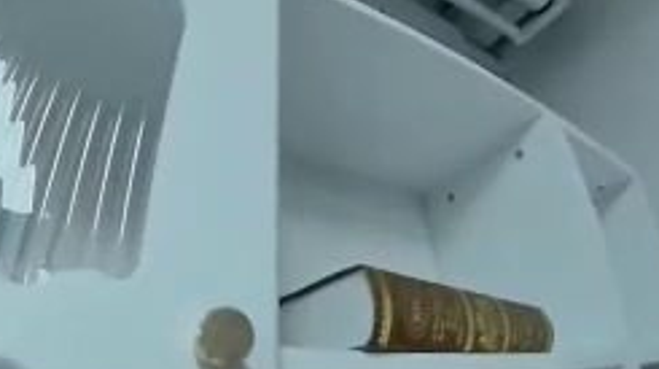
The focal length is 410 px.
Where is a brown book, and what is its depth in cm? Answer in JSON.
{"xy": [361, 308], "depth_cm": 21.5}
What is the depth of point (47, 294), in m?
0.14
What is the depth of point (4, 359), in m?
0.12
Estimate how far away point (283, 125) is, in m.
0.51
